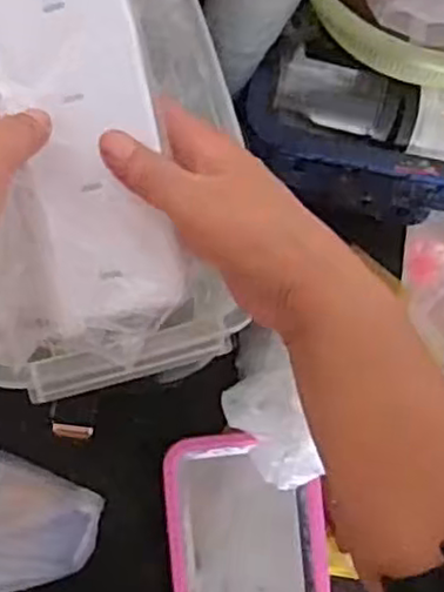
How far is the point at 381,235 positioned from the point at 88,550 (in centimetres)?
50.0

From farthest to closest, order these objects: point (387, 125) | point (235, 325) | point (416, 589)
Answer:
point (387, 125), point (235, 325), point (416, 589)

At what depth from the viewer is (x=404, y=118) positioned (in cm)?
74.1

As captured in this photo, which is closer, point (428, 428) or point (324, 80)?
point (428, 428)

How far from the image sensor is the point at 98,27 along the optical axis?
0.38 metres

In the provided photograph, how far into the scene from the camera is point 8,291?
38.9cm

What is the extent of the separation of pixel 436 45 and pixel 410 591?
480 mm

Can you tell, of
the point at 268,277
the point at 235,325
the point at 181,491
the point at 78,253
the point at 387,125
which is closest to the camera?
the point at 268,277

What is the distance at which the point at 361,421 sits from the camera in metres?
0.33

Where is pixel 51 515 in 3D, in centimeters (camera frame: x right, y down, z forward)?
(-16.6, 21.3, 74.5)

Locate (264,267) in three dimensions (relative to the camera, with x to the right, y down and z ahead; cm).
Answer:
(1.8, -1.2, 34.5)

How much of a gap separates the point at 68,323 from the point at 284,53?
1.614 feet

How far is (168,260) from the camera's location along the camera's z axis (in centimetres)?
37.9

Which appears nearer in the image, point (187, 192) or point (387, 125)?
point (187, 192)

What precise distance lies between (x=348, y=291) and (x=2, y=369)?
0.582ft

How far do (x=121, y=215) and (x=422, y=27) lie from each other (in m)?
0.38

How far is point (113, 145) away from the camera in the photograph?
14.05 inches

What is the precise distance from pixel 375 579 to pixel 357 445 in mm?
58

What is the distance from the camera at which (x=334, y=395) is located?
0.34 m

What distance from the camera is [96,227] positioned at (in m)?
0.38

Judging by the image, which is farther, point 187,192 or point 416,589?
point 187,192

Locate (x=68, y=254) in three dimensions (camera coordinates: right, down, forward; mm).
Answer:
(-74, -20, 379)

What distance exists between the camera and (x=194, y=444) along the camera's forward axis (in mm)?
834
